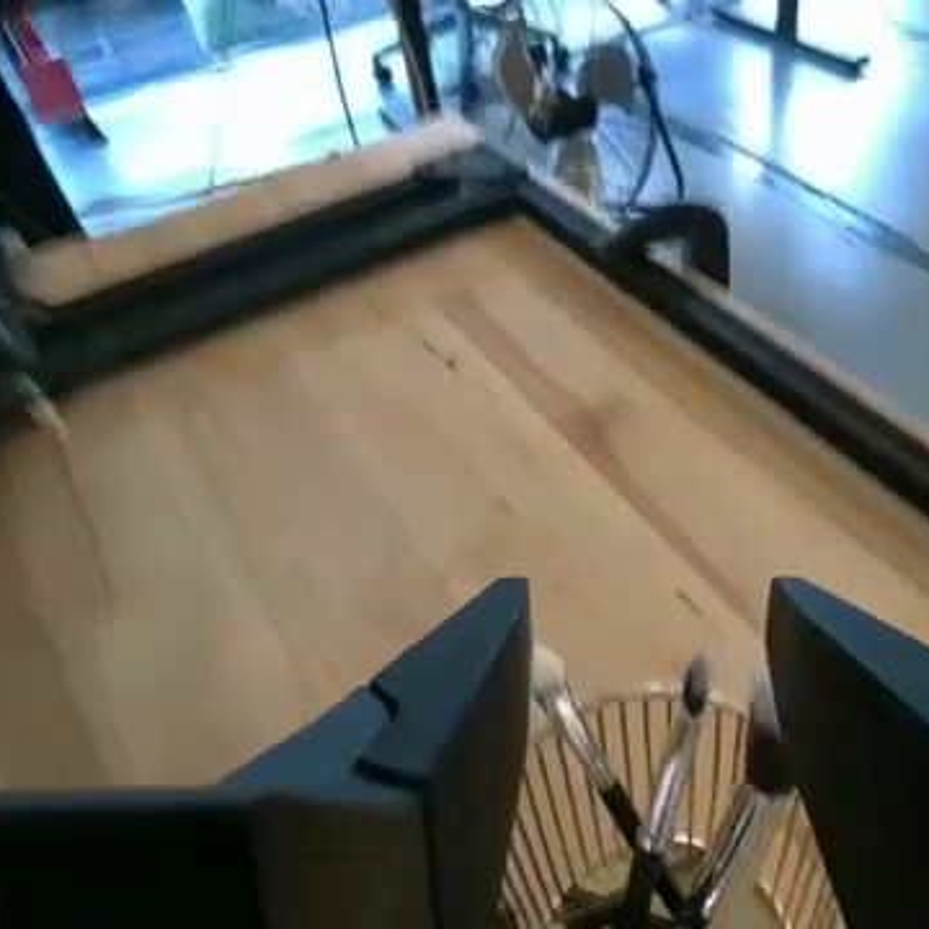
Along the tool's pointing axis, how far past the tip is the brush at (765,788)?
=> Approx. 4.8cm.
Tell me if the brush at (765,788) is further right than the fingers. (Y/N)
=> Y.
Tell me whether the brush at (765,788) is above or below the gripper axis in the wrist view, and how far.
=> Around 7.3cm down, I think.
